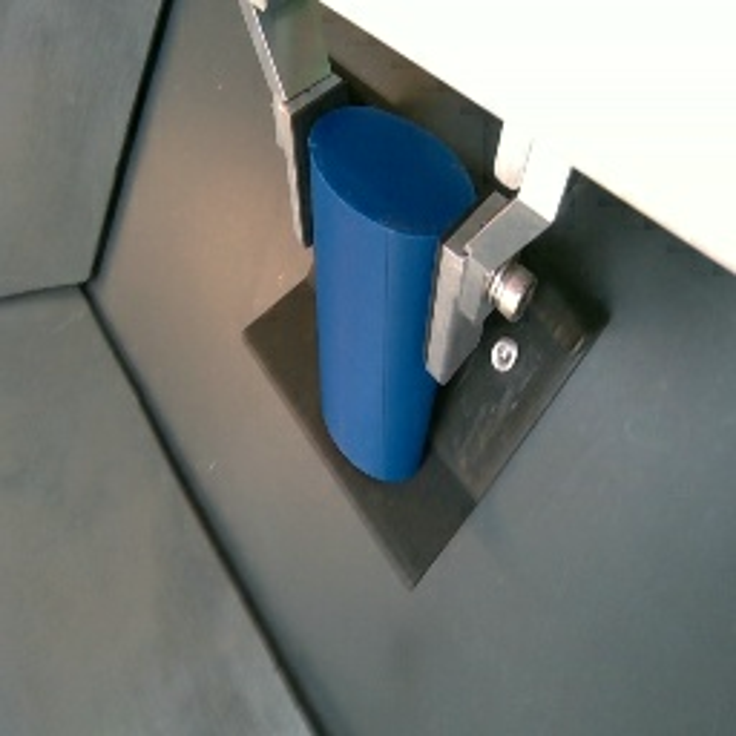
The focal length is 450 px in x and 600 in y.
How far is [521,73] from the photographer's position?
0.066 m

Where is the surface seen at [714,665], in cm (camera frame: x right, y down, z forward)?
(12.7, 8.0, 16.0)

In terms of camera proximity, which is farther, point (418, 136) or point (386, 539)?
point (386, 539)

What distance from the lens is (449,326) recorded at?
12.0 cm

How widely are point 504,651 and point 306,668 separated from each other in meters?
0.124

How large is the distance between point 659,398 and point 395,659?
156mm

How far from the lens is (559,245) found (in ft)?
0.579

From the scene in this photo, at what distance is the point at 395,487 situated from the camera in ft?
0.640

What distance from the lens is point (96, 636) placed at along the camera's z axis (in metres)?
0.271

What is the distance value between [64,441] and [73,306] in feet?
0.293

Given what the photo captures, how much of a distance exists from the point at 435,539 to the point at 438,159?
0.116 meters

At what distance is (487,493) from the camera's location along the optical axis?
0.655ft

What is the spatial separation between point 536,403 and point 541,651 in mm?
82

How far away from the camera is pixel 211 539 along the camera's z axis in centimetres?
29.4

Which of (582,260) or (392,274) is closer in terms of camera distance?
(392,274)

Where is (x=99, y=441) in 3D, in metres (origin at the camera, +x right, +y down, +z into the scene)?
(-0.184, 0.039, 0.315)

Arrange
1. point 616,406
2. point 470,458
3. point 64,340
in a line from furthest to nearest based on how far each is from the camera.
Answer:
1. point 64,340
2. point 470,458
3. point 616,406

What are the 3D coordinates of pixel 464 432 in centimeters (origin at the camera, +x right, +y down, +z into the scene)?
(4.6, 2.1, 19.6)

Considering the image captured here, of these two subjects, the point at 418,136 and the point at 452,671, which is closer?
the point at 418,136

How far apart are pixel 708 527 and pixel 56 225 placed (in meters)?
0.411

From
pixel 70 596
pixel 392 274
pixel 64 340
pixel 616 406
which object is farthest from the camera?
pixel 64 340

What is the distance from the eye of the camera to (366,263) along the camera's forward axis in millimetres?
121

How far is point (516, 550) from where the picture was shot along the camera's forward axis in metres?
0.195
